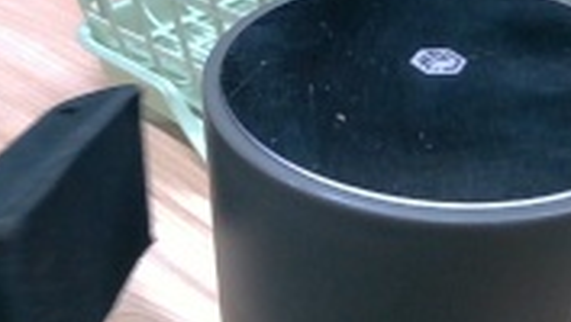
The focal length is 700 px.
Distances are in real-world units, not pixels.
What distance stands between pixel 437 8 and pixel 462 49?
0.013 metres

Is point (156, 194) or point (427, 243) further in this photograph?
point (156, 194)

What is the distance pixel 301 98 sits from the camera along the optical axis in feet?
0.272

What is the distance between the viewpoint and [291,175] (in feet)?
0.233

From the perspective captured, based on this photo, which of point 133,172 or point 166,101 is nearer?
point 133,172

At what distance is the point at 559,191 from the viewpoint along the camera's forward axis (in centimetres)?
6.7

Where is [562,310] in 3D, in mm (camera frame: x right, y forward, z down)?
(29, 72, 15)

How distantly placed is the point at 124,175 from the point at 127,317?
21.8 cm

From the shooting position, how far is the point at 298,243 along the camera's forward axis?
0.074 metres

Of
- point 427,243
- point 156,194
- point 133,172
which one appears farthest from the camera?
point 156,194

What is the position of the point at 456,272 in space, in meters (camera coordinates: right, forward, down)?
(0.017, 0.067, 0.011)

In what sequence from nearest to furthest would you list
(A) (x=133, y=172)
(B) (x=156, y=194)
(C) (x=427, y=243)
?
(C) (x=427, y=243) < (A) (x=133, y=172) < (B) (x=156, y=194)

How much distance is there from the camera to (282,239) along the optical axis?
2.96 inches

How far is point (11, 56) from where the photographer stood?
484 mm

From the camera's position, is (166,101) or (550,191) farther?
(166,101)

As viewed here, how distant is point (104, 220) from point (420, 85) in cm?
4.2

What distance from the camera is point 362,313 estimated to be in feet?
0.241

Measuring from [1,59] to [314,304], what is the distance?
0.457 meters

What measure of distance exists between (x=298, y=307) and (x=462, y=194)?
0.023 m

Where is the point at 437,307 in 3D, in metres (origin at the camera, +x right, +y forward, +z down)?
(0.015, 0.070, 0.014)

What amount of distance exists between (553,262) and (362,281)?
0.019 m

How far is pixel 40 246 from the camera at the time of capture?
7.3 cm

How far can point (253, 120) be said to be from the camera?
0.261 feet
